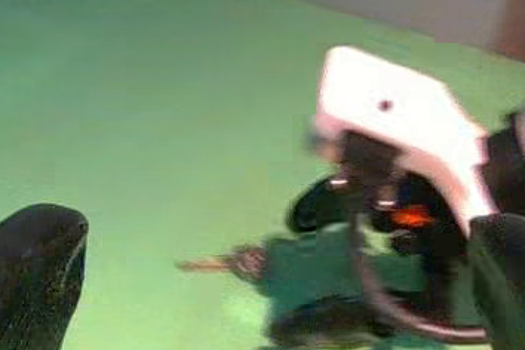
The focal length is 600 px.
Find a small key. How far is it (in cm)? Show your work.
Pixel: (245, 263)
Edges: (177, 264), (266, 264)
Apparent span = 266 - 177 = 89 px
Real span ≈ 5.4 cm
Depth = focal length · real span / apparent span = 600 · 5.4 / 89 = 36.4 cm
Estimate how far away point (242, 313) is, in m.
0.341
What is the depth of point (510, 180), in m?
0.226
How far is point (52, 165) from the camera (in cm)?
43.6
